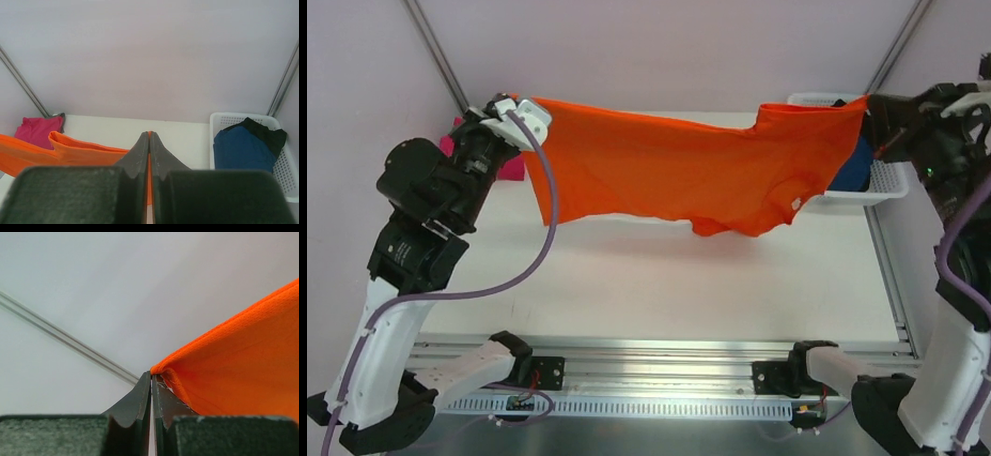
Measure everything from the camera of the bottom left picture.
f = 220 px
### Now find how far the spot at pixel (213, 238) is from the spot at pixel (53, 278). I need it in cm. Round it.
Looks like 44 centimeters.

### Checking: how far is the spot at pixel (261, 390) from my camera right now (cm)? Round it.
Around 18 centimeters.

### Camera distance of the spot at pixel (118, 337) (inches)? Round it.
Somewhere near 28 inches.

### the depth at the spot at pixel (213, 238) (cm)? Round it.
Roughly 55 centimeters.

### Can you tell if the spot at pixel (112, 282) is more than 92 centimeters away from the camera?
no

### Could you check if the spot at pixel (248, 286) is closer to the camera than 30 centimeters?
no

